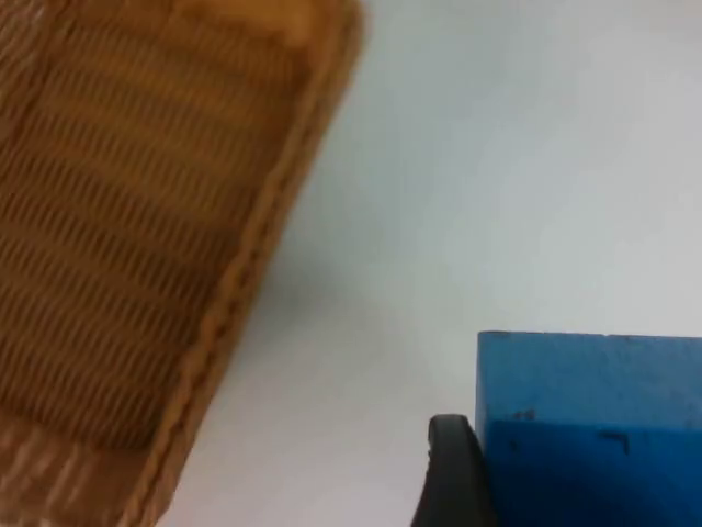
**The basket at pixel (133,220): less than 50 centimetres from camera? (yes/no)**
Yes

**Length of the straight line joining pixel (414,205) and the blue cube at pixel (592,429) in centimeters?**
Roughly 25.3 centimetres

